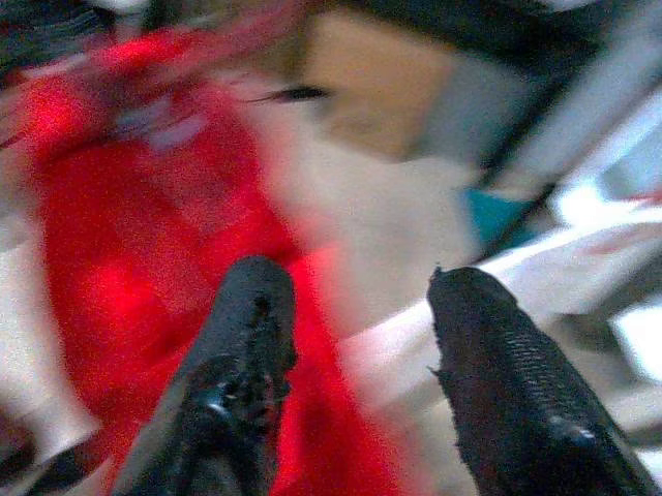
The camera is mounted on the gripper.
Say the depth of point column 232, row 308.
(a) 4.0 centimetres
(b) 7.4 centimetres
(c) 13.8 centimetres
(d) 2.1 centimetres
(b)
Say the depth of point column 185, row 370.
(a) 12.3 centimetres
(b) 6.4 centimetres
(b)
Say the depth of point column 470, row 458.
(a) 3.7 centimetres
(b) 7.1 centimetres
(b)
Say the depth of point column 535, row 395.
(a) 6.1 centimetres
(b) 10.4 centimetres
(a)
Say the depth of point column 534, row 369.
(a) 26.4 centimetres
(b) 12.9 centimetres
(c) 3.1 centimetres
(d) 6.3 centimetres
(d)
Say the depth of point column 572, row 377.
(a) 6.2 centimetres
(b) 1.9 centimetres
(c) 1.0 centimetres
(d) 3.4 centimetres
(a)
